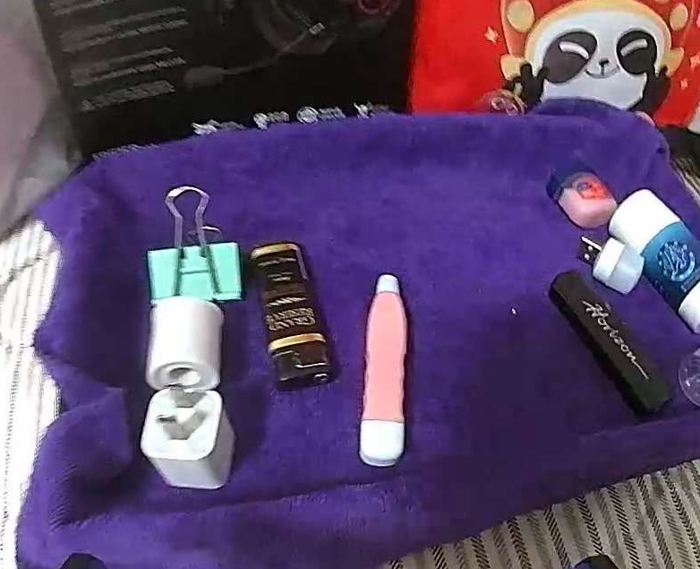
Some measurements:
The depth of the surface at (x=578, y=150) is 31.8 centimeters.
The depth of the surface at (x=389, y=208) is 29.6 centimeters.
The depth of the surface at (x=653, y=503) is 19.3 centimeters.
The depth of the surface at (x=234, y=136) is 28.7 centimeters.
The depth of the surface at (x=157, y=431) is 17.7 centimeters.
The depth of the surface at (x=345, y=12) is 28.9 centimeters.
